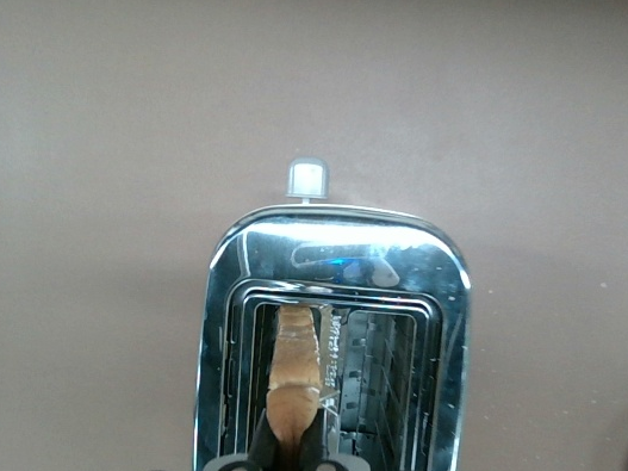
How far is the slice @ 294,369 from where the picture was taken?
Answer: 16.5 centimetres
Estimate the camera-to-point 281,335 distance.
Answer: 19.8 centimetres
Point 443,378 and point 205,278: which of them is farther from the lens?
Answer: point 205,278
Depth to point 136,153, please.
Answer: 44.6 centimetres
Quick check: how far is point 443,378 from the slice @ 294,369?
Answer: 12.1 centimetres
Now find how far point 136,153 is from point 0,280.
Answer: 18.8 centimetres
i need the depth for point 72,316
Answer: 45.4 centimetres
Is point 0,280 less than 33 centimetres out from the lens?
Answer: nope
